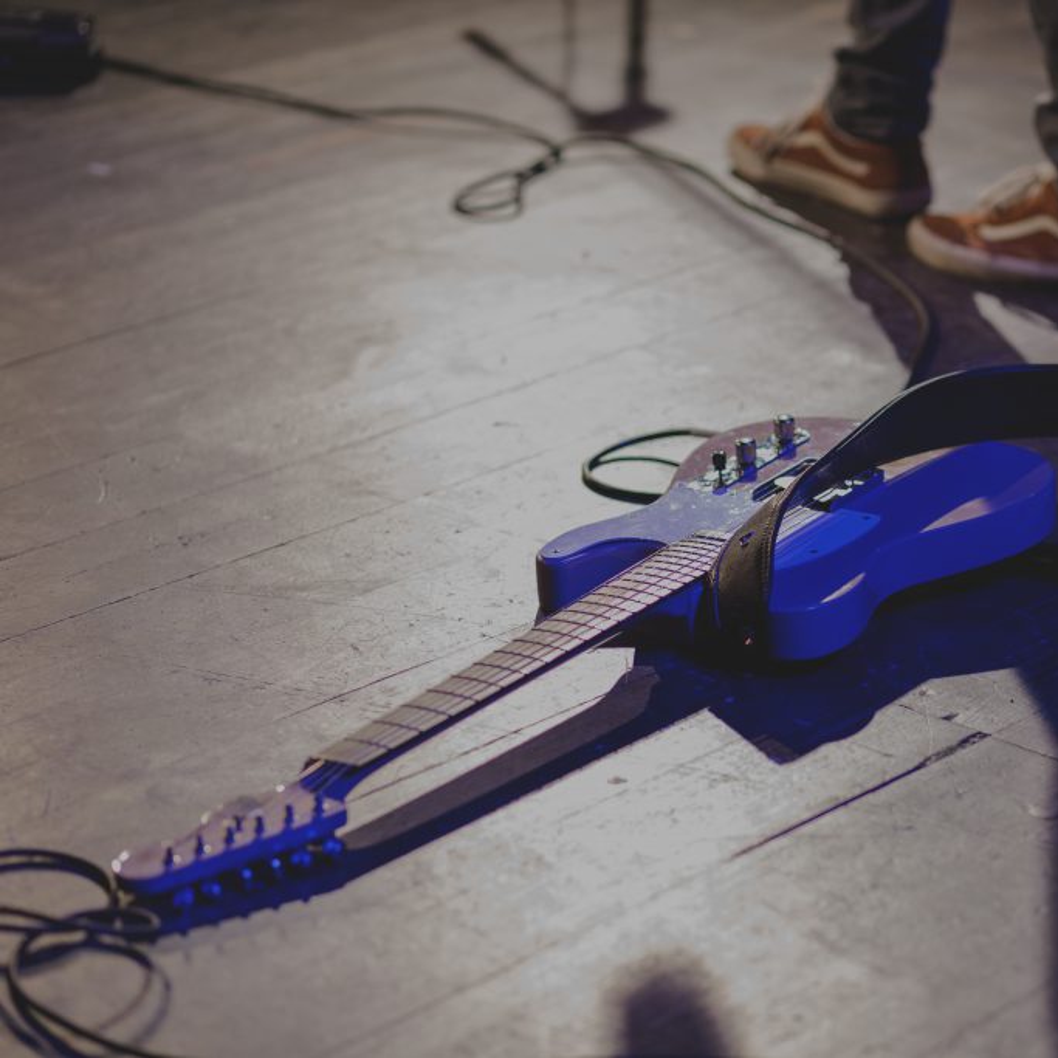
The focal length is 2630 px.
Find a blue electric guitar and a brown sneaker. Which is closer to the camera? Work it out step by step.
Blue electric guitar: at (651, 600), depth ≈ 209.6 cm
Brown sneaker: at (1049, 239), depth ≈ 290.0 cm
Comparison: 209.6 < 290.0
Closer: blue electric guitar
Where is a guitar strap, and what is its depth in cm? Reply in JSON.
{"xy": [996, 422], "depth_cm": 232.5}
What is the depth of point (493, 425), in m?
2.561
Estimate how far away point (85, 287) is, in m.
2.919
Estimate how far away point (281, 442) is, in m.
2.540
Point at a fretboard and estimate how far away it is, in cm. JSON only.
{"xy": [533, 649], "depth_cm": 205.2}
